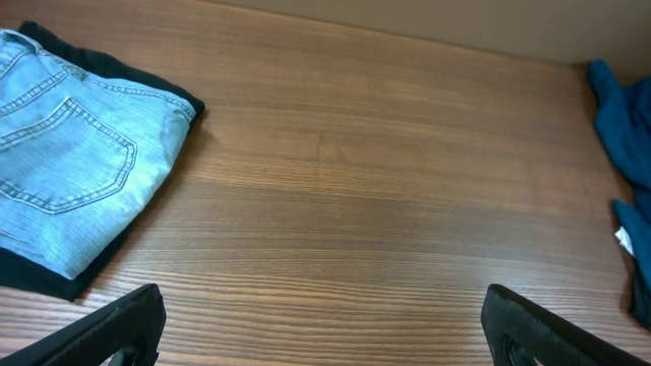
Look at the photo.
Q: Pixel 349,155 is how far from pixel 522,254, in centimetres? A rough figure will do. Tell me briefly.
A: Pixel 522,254 and pixel 349,155 are 29 centimetres apart.
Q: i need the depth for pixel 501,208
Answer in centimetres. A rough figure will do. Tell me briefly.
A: From where the picture was taken, pixel 501,208 is about 52 centimetres away.
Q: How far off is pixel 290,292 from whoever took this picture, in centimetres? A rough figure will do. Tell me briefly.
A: The distance from the camera to pixel 290,292 is 39 centimetres.
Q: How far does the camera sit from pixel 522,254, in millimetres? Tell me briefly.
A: Measured from the camera, pixel 522,254 is 483 millimetres away.
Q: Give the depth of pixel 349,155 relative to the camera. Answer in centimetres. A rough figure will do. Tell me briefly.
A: The depth of pixel 349,155 is 50 centimetres.
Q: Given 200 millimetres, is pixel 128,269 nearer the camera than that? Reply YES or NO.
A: NO
